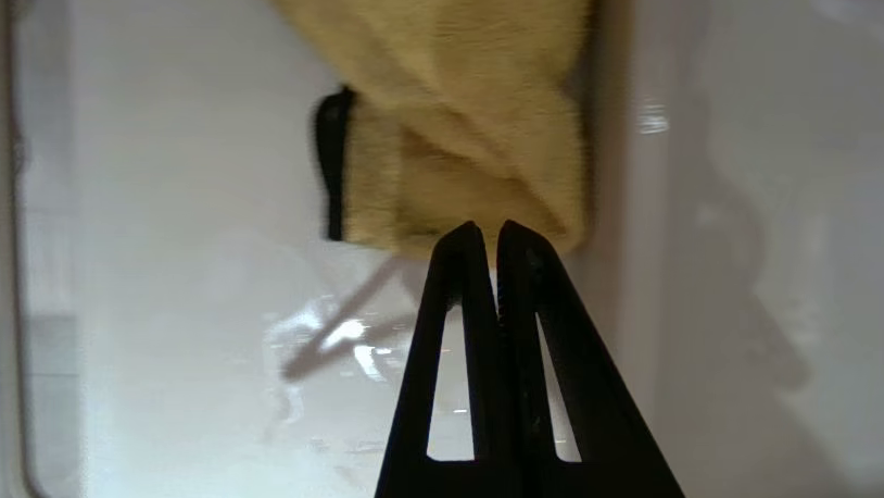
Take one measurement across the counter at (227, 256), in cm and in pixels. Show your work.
Real size ≈ 13.1 cm
Edge pixels: (82, 260), (378, 252)
Size in the image = √((378 − 82)² + (260 − 252)²) = 296 px
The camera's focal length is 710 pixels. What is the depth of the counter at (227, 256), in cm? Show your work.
Depth = focal length × real size / size in the image = 710 × 13.1 / 296 = 31.4 cm
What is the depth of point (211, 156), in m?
0.31
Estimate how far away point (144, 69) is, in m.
0.31
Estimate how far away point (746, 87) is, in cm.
33.5
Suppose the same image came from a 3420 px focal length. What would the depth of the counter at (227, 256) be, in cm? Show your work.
Depth = focal length × real size / size in the image = 3420 × 13.1 / 296 = 151.4 cm
